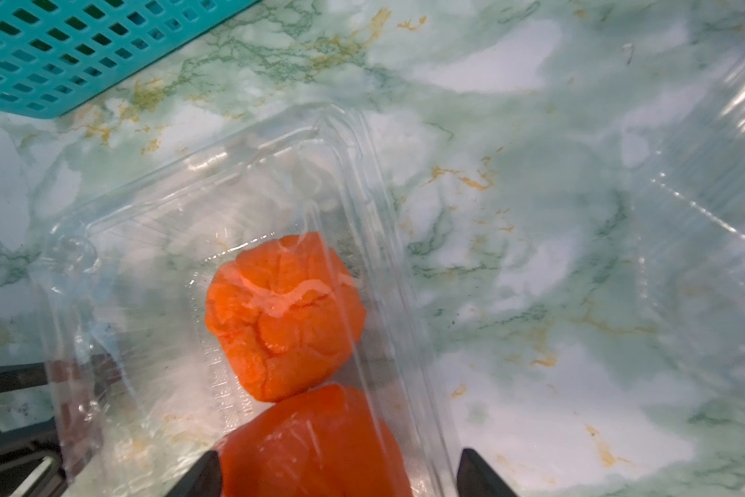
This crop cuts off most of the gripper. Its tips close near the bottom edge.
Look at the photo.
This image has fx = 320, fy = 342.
1. how to center the jaws on the teal basket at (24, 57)? left or right, up or down, how much
A. 15.3 cm right and 11.0 cm down B. 15.3 cm left and 11.0 cm down C. 15.3 cm left and 11.0 cm up D. 15.3 cm right and 11.0 cm up
C. 15.3 cm left and 11.0 cm up
2. you're the gripper. is the orange at (284, 308) less than 4 cm from your fingertips?
A. Yes B. No
B. No
3. Give me the side offset to the container at (149, 397), measured from the fingertips.
A. 10.4 cm right B. 10.4 cm left
B. 10.4 cm left
4. How far should the end effector advance along its axis to be level with the container at (149, 397)?
A. 15.7 cm B. 1.7 cm C. 3.6 cm D. 7.5 cm
D. 7.5 cm
5. Compute the distance along the gripper's forward axis from the finger tips to the teal basket.
A. 105.2 cm B. 25.5 cm C. 12.5 cm D. 51.8 cm
C. 12.5 cm
